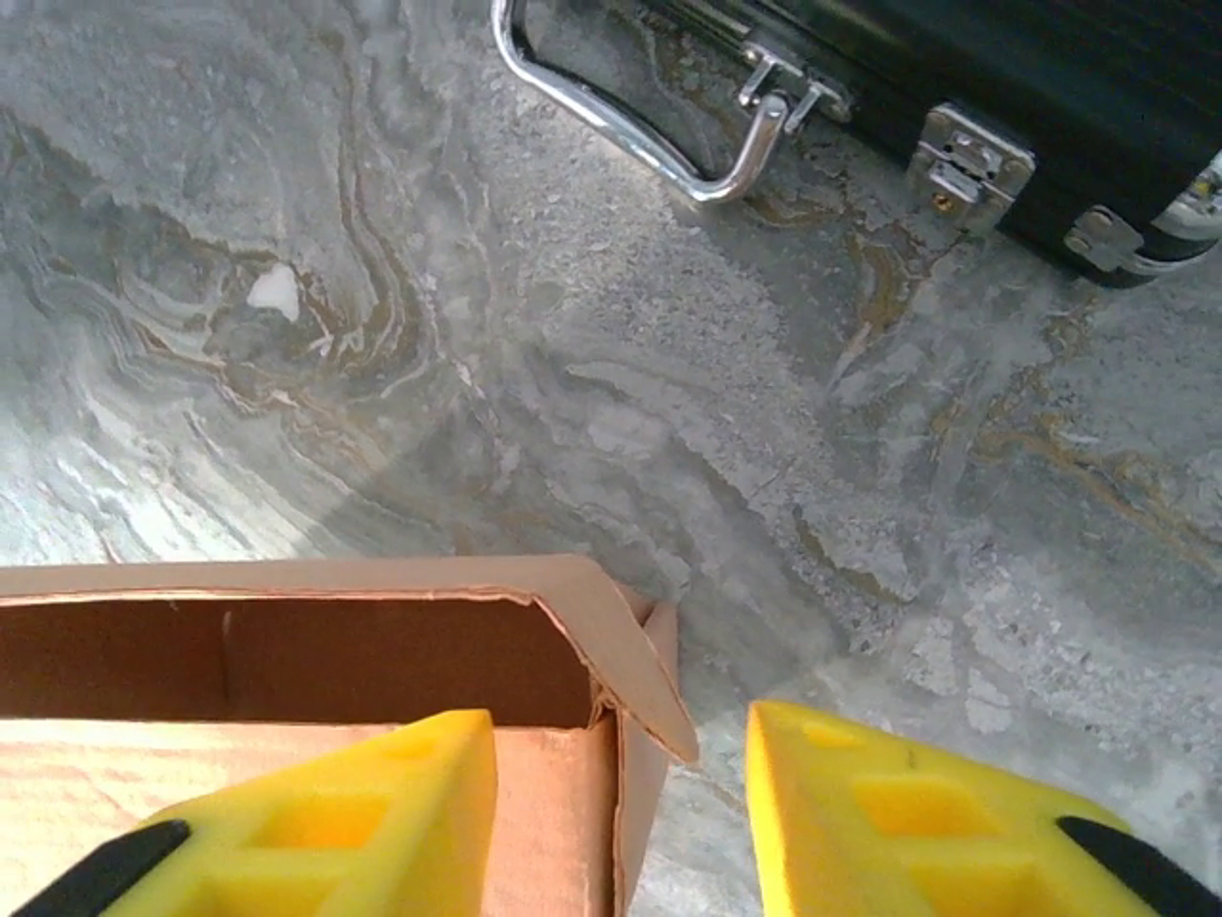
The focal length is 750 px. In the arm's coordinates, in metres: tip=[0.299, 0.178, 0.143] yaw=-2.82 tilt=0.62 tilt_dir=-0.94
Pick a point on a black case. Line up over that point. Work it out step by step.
Black case: at (1104, 86)
Spot straight below the gripper: (714, 640)
Offset right in the picture ≈ 0.089 m
Offset up in the picture ≈ 0.114 m
Picture right, in the arm's axes = (cos(yaw), sin(yaw)) = (cos(-2.82), sin(-2.82)) = (-0.949, -0.316)
Picture up, in the arm's axes = (-sin(yaw), cos(yaw)) = (0.316, -0.949)
Move = offset right × picture right + offset up × picture up = 0.089 × (-0.949, -0.316) + 0.114 × (0.316, -0.949) = (-0.048, -0.136) m
Goal = tip + move = (0.299, 0.178) + (-0.048, -0.136) = (0.251, 0.042) m
Distance to move = √((-0.048)² + (-0.136)²) = 0.144 m
Lined up before the move (within 0.02 m)? 0.144 ≥ 0.02, so no
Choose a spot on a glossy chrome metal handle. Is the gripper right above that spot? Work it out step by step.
Glossy chrome metal handle: at (583, 100)
Spot straight below the gripper: (714, 640)
Offset right in the picture ≈ -0.032 m
Offset up in the picture ≈ 0.163 m
Picture right, in the arm's axes = (cos(yaw), sin(yaw)) = (cos(-2.82), sin(-2.82)) = (-0.949, -0.316)
Picture up, in the arm's axes = (-sin(yaw), cos(yaw)) = (0.316, -0.949)
Move = offset right × picture right + offset up × picture up = -0.032 × (-0.949, -0.316) + 0.163 × (0.316, -0.949) = (0.082, -0.145) m
Goal = tip + move = (0.299, 0.178) + (0.082, -0.145) = (0.381, 0.033) m
Distance to move = √(0.082² + (-0.145)²) = 0.167 m
Lined up (within 0.02 m)? 0.167 ≥ 0.02, so no
